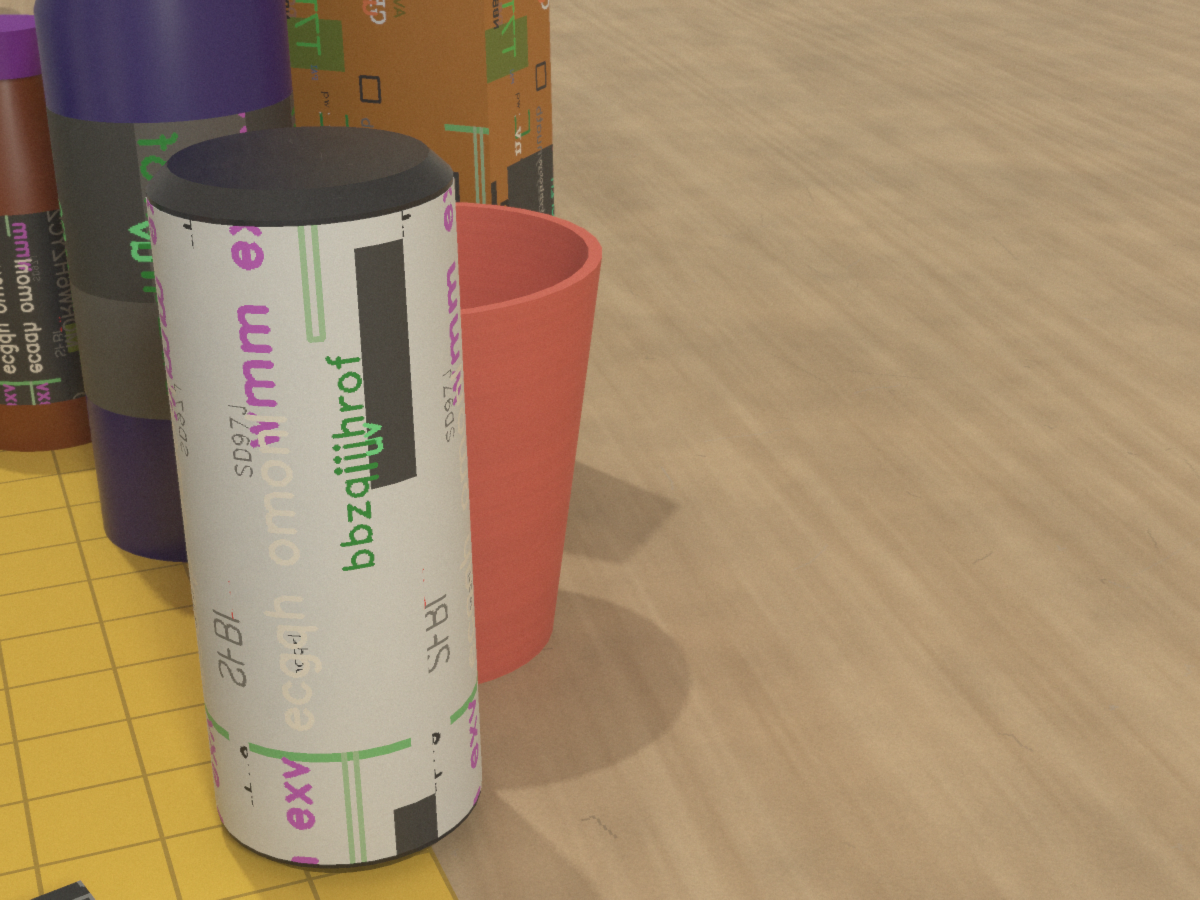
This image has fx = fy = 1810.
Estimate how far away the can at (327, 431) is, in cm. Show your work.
Actual size ≈ 13.9 cm
Endpoints: (292, 127), (378, 867)
Apparent size = √((378 - 292)² + (867 - 127)²) = 745 px
Depth = focal length · actual size / apparent size = 1810 · 13.9 / 745 = 33.8 cm
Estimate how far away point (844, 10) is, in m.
1.216
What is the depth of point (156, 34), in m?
0.415
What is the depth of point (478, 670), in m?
0.407
